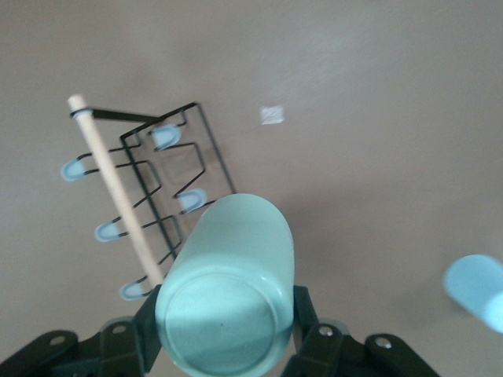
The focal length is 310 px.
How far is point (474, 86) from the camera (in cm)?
37.9
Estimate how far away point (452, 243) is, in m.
0.417
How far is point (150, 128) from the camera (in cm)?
44.6
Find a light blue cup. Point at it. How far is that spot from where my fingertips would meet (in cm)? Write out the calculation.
Where the fingertips would meet: pixel (233, 300), depth ≈ 16.4 cm
Light blue cup: pixel (224, 306), depth ≈ 11.8 cm
Forward = object depth − fingertip depth = 11.8 − 16.4 = -4.6 cm
Right of the fingertips ≈ -0.1 cm
Down from the fingertips ≈ -1.4 cm
Total distance = √(forward² + right² + down²) = √((-4.6)² + (-0.1)² + (-1.4)²) = 4.8 cm
